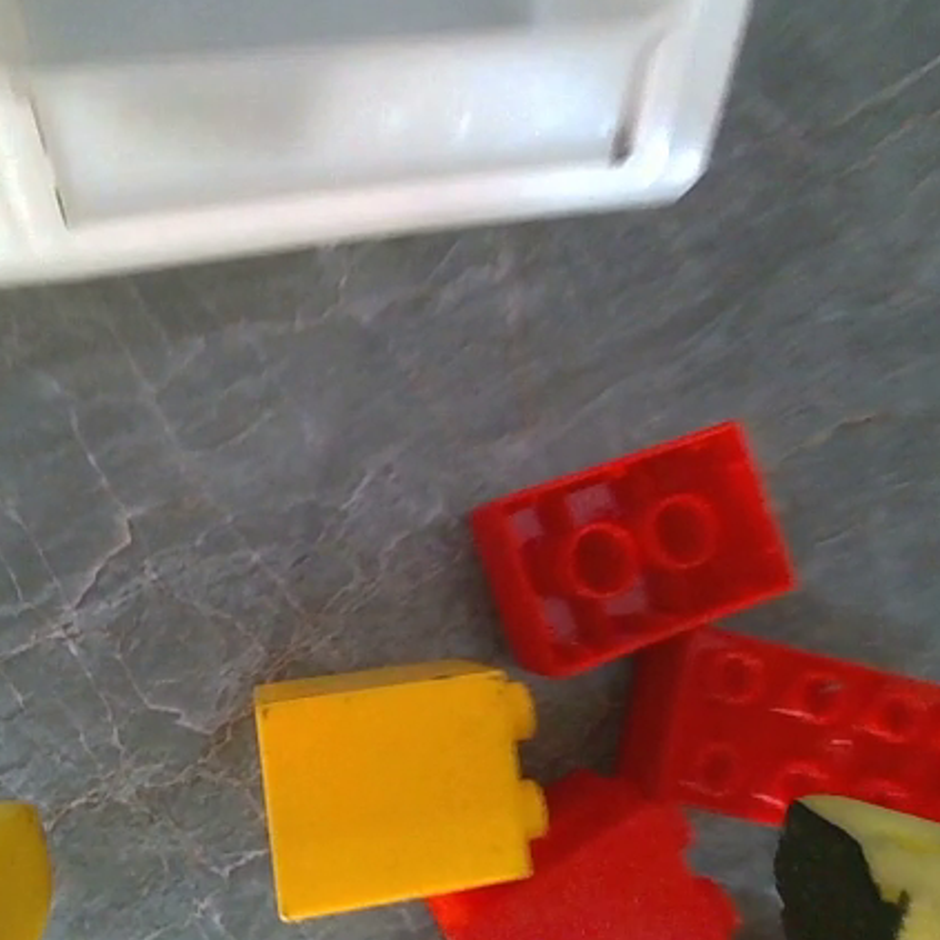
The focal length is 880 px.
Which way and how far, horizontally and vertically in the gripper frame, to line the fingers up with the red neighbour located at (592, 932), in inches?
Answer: You'd move 1.2 in right and 1.7 in down.
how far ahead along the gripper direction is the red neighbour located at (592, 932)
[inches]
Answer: Approximately 1.0 in.
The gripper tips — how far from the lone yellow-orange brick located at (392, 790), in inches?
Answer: Estimated at 1.5 in.
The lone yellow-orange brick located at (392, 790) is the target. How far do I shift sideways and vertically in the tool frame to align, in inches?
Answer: Go 0.1 in left and 0.8 in down.
